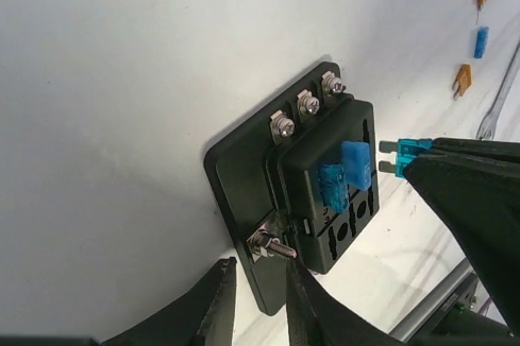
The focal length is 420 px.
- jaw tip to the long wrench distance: 12.1 inches
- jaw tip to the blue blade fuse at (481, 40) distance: 9.7 inches
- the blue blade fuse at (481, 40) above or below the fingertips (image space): above
